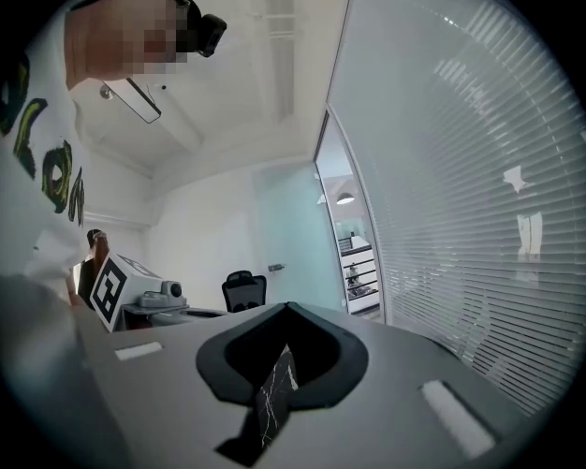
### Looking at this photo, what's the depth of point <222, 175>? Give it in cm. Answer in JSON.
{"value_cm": 190.9}

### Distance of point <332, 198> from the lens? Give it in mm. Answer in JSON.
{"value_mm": 2105}

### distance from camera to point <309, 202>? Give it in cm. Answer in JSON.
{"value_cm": 187.8}

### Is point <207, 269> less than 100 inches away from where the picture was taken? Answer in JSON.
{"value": true}

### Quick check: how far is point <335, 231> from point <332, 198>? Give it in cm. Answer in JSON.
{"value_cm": 57.9}

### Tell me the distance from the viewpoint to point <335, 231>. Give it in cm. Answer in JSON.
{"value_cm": 184.3}

